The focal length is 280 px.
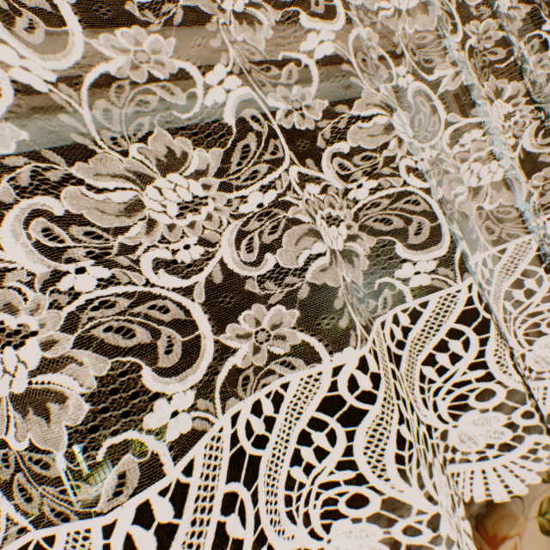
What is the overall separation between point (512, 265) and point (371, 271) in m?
46.8

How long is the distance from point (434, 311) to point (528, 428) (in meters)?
16.6

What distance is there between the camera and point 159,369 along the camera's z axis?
130 ft

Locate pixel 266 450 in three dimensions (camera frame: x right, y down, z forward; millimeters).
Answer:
(-274, 5891, 9219)

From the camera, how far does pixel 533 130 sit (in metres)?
1.38

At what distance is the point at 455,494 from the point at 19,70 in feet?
3.79

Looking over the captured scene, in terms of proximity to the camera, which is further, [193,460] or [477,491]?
[193,460]

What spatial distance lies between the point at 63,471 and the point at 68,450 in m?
11.7

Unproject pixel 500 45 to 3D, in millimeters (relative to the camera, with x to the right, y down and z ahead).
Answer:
(1126, -1148, 1373)

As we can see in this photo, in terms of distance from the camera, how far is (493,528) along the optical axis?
0.57 meters

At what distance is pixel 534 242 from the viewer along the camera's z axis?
1934 centimetres

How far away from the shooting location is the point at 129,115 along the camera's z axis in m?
0.54

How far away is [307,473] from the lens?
24.7 ft

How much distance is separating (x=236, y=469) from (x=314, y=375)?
6108 mm

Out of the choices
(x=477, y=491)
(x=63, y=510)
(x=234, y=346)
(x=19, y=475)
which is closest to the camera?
(x=477, y=491)

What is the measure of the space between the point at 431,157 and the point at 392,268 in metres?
40.5

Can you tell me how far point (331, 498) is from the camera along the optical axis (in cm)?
661

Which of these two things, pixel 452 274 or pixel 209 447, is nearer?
pixel 209 447

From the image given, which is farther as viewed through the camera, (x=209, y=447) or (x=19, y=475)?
(x=19, y=475)

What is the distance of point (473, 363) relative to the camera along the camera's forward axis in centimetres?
921

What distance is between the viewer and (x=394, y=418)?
8180mm

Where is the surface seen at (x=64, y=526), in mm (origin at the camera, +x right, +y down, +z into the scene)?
(-7984, 9512, 10406)

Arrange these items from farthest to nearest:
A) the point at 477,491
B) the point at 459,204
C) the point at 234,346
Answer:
the point at 234,346 → the point at 459,204 → the point at 477,491
